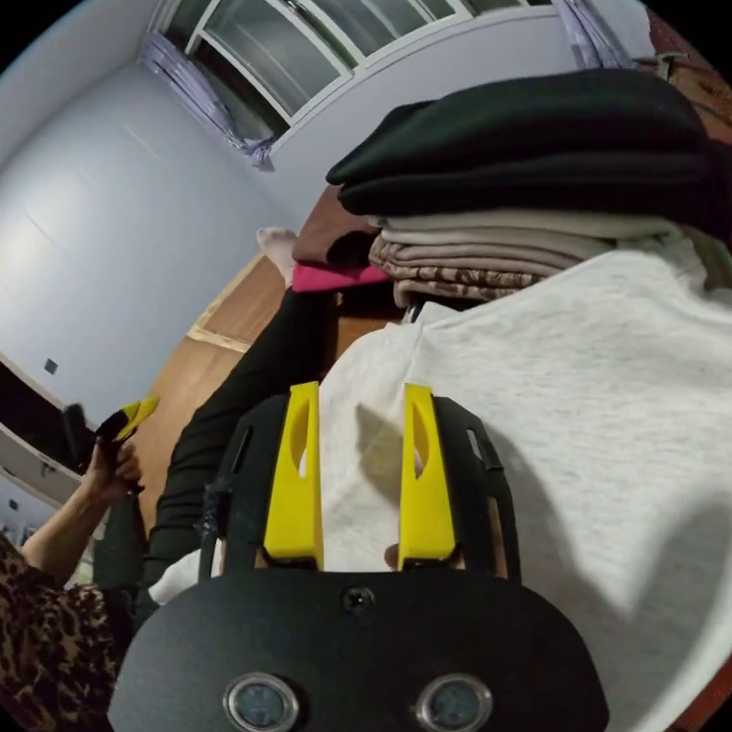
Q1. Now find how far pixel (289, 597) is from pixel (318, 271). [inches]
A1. It comes to 21.2 inches.

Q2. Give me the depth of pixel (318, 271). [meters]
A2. About 0.516 meters.

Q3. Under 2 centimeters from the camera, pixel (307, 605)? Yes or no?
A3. no

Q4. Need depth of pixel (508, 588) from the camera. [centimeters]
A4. Approximately 4.0 centimeters.

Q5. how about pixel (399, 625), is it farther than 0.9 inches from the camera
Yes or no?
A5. yes

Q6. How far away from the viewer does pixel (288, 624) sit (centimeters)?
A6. I'd say 3.5 centimeters.

